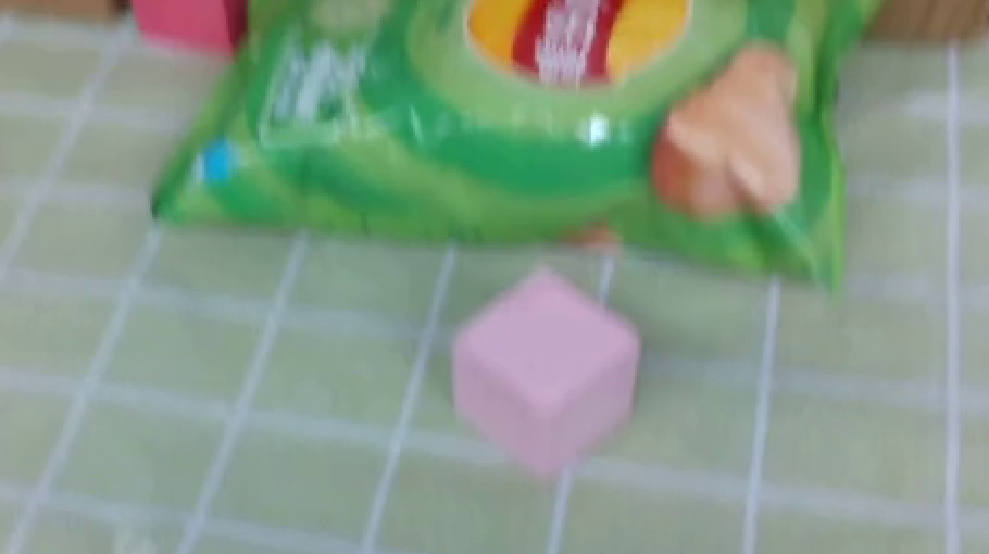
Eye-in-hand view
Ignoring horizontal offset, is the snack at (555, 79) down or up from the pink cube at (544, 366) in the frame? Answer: up
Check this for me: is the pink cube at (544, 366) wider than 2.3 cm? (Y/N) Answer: Y
